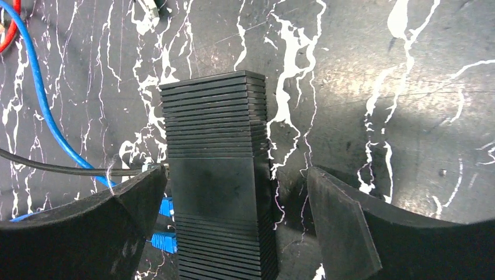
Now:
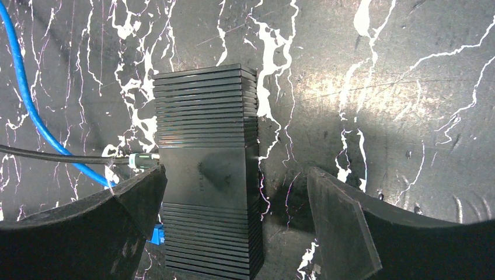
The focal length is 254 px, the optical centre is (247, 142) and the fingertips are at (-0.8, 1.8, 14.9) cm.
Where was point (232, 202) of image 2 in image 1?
[242, 212]
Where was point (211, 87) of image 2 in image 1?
[216, 96]
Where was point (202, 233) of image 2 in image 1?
[213, 243]
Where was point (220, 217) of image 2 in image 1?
[231, 227]
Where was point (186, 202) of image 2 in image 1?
[196, 212]
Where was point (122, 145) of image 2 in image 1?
[139, 142]
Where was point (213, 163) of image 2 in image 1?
[223, 171]
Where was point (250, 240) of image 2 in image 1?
[261, 252]
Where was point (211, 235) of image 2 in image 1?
[222, 246]
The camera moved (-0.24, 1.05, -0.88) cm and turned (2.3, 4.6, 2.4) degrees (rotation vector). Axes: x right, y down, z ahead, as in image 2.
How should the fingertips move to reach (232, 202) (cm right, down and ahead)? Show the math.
In image 1: (242, 212)
Lens distortion: small
Corrected for the turn = (242, 212) rotated by (-2.3, -4.6, -2.4) degrees = (225, 224)
Parallax in y = 224 − 202 = 22 px
Pixels from centre = 224 − 142 = 82 px
Depth = (focal length × move down − pixels from centre × move ahead) ÷ parallax = (254 × 1.05 − 82 × (-0.88)) ÷ 22 = (266.7 − (-72.16)) ÷ 22 = 338.86 ÷ 22 = 15.4 cm
Right of the camera = (x − centre x) × depth ÷ focal length = (232 − 247) × 15.4 ÷ 254 = -0.9 cm
Down from the camera = (y − centre y) × depth ÷ focal length = (202 − 142) × 15.4 ÷ 254 = 3.6 cm
From the fingertips = (right, down, depth) − fingertips = (-0.9, 3.6, 15.4) − (-0.8, 1.8, 14.9) = (-0.1, 1.8, 0.5) cm
Would the fingertips close on that exact spot? maybe
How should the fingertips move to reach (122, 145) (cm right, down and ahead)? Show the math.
In image 1: (139, 142)
Lens distortion: small
Corrected for the turn = (139, 142) rotated by (-2.3, -4.6, -2.4) degrees = (114, 158)
Parallax in y = 158 − 145 = 13 px
Pixels from centre = 158 − 142 = 16 px
Depth = (focal length × move down − pixels from centre × move ahead) ÷ parallax = (254 × 1.05 − 16 × (-0.88)) ÷ 13 = (266.7 − (-14.08)) ÷ 13 = 280.78 ÷ 13 = 21.6 cm
Right of the camera = (x − centre x) × depth ÷ focal length = (122 − 247) × 21.6 ÷ 254 = -10.6 cm
Down from the camera = (y − centre y) × depth ÷ focal length = (145 − 142) × 21.6 ÷ 254 = 0.3 cm
From the fingertips = (right, down, depth) − fingertips = (-10.6, 0.3, 21.6) − (-0.8, 1.8, 14.9) = (-9.8, -1.5, 6.7) cm
Would the fingertips close on that exact spot? no
